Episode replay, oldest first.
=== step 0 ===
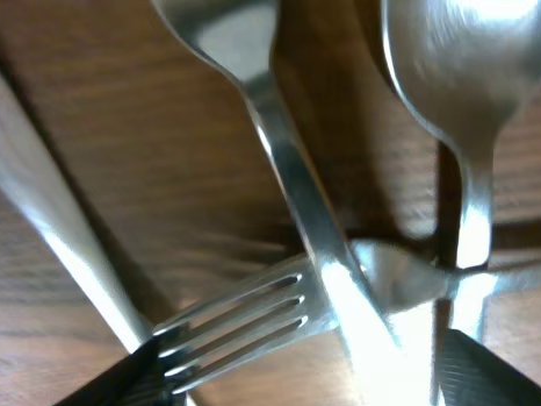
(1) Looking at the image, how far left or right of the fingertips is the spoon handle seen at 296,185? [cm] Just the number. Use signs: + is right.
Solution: -0.3
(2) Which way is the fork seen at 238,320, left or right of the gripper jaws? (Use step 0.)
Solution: left
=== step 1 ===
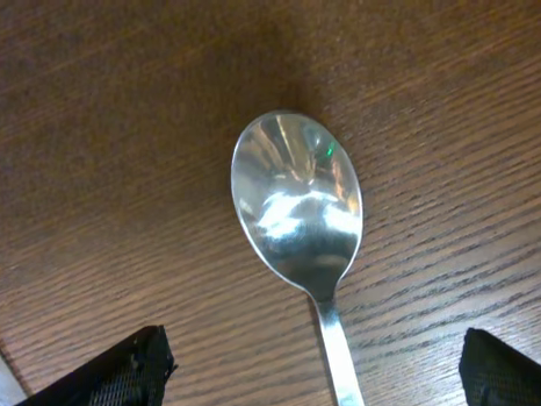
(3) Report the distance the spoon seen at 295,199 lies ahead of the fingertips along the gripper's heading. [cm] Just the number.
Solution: 5.0
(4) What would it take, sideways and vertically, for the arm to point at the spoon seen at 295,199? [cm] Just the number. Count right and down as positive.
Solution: [-0.6, -1.9]
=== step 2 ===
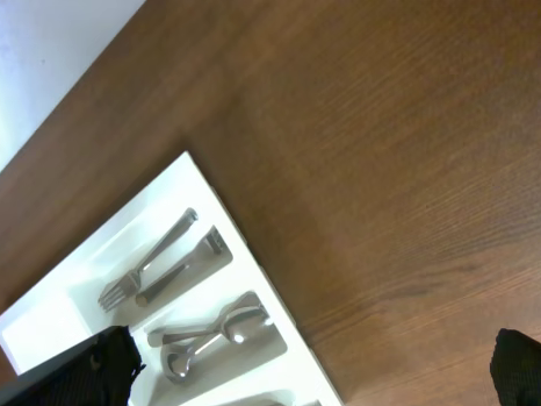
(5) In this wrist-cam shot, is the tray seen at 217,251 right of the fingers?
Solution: No
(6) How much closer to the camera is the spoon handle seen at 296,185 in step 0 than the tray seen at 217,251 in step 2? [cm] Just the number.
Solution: 32.6
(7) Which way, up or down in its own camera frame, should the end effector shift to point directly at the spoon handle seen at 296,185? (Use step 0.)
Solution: up
